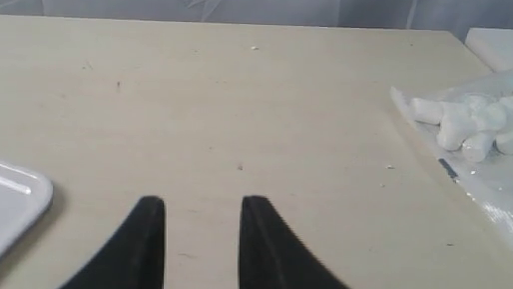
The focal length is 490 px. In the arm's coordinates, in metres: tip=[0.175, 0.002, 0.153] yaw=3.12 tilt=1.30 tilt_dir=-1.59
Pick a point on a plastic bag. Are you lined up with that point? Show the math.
Plastic bag: at (494, 181)
Going straight down, the gripper lands: below the picture
Error right in the picture ≈ 0.241 m
Error up in the picture ≈ 0.212 m
Picture right, in the arm's axes = (cos(yaw), sin(yaw)) = (cos(3.12), sin(3.12)) = (-1.000, 0.022)
Picture up, in the arm's axes = (-sin(yaw), cos(yaw)) = (-0.022, -1.000)
Move = error right × picture right + error up × picture up = 0.241 × (-1.000, 0.022) + 0.212 × (-0.022, -1.000) = (-0.246, -0.207) m
Target = tip + move = (0.175, 0.002) + (-0.246, -0.207) = (-0.071, -0.205) m
Distance to move = √((-0.246)² + (-0.207)²) = 0.322 m
Lined up (within 0.02 m)? 0.322 ≥ 0.02, so no
